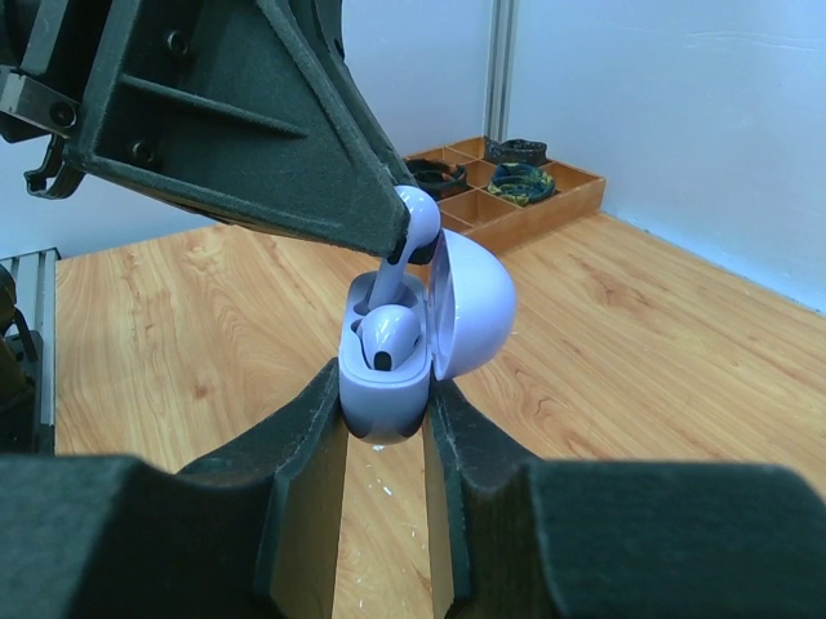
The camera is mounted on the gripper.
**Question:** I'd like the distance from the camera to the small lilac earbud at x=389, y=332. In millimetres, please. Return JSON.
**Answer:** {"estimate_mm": 107}

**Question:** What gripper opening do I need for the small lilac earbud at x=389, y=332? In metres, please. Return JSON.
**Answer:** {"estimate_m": 0.013}

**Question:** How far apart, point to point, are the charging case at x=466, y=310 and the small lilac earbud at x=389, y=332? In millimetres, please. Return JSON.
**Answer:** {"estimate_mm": 17}

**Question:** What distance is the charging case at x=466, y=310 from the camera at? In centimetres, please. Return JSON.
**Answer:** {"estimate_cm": 10.1}

